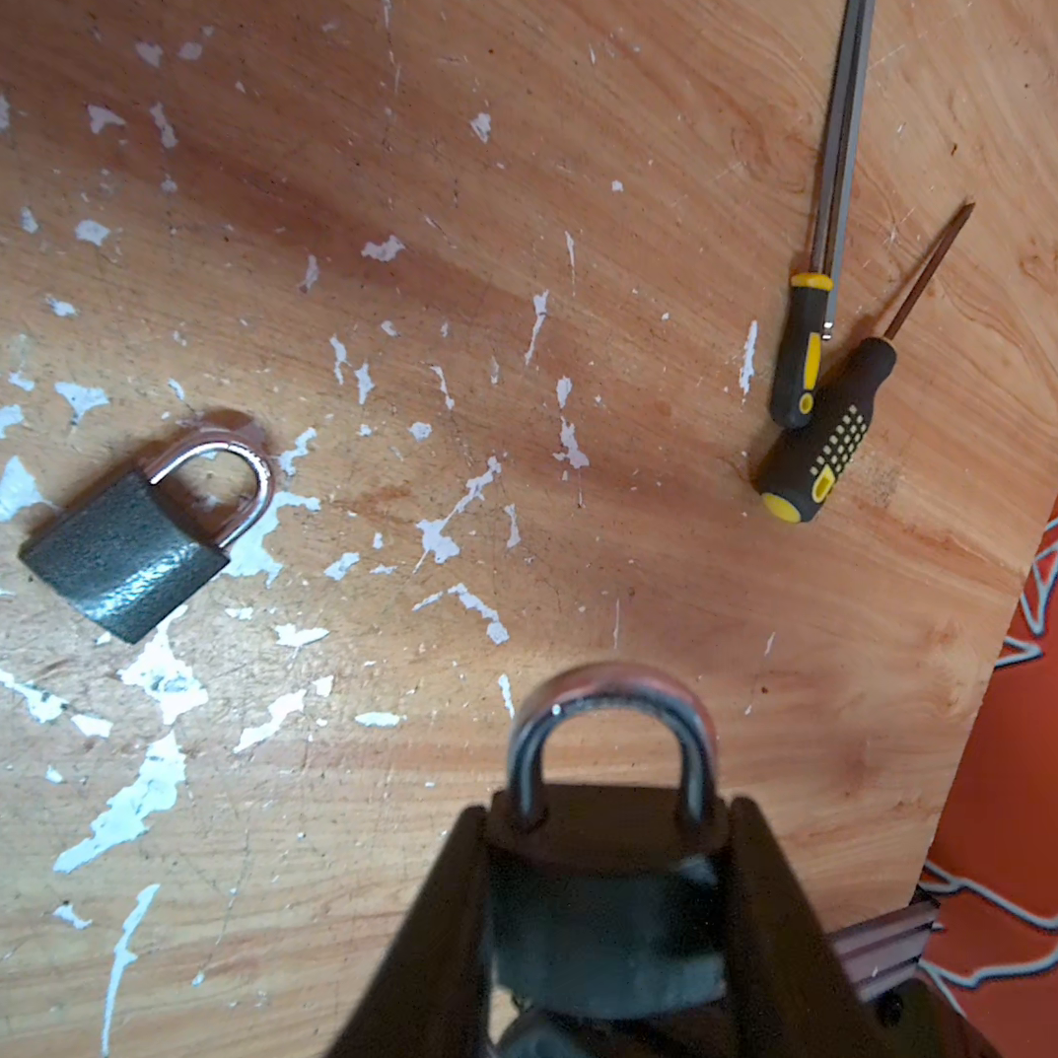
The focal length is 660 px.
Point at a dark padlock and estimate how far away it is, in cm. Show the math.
Pixel: (601, 856)
Edge pixels: (487, 841), (727, 841)
Size in pixels = 727 - 487 = 240 px
Real size ≈ 3.0 cm
Distance = focal length · real size / size in pixels = 660 · 3.0 / 240 = 8.2 cm
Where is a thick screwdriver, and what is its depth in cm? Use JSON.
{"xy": [812, 453], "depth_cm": 28.2}
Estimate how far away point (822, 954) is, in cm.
6.7
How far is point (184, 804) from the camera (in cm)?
18.9
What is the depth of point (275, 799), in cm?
20.4
